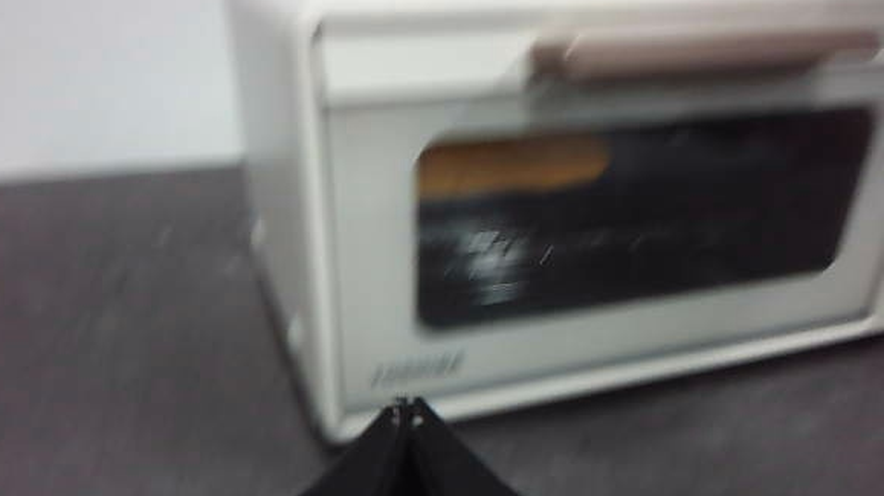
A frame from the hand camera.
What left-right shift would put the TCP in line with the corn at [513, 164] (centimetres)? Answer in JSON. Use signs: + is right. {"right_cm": 3.9}
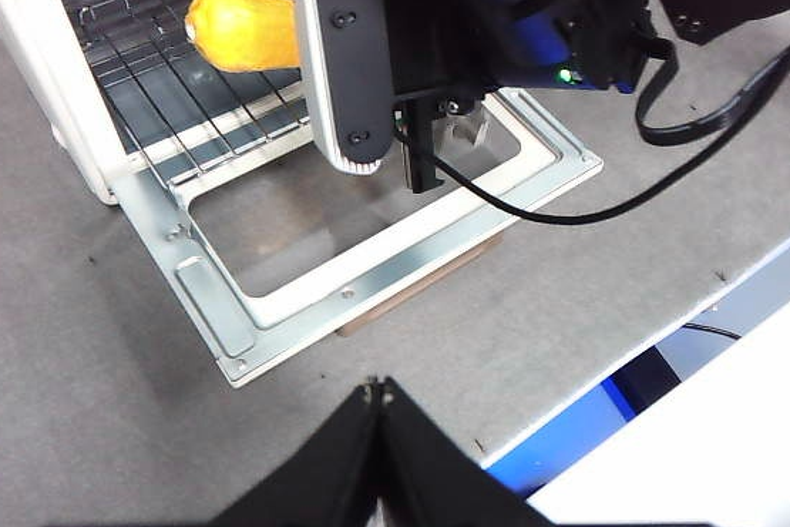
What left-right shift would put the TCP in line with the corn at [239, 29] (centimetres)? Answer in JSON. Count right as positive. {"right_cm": -6.4}
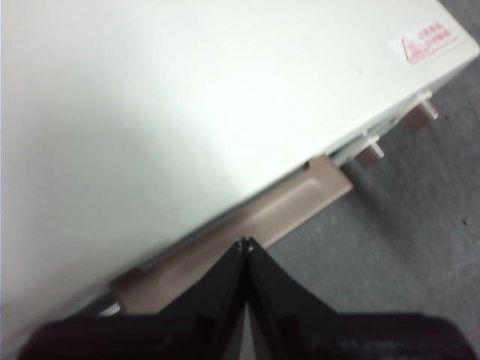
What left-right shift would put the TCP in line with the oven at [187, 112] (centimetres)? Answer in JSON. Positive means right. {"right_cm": -3.2}
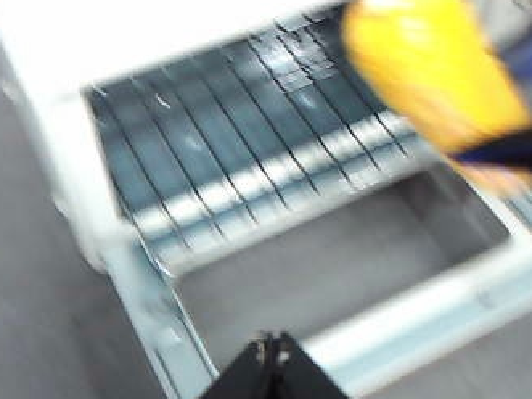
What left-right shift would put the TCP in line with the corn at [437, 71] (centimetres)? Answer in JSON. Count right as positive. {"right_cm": 8.1}
